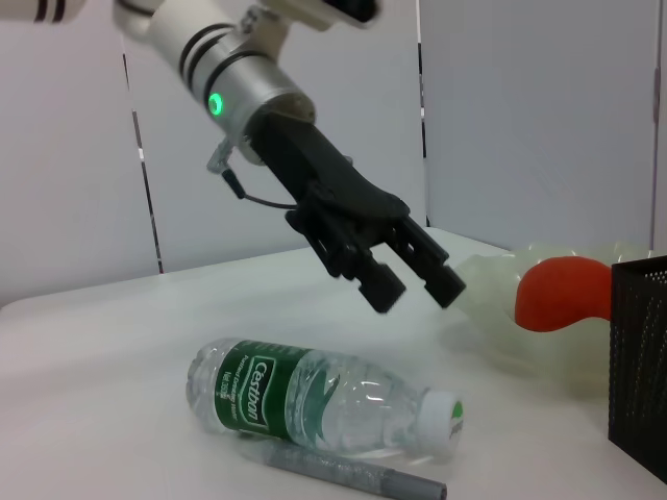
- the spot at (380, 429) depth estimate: 36 cm
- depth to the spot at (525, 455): 37 cm
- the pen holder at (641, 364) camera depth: 34 cm
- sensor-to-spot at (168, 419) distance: 45 cm
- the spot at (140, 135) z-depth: 82 cm
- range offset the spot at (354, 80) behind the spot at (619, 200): 26 cm
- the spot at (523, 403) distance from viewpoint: 43 cm
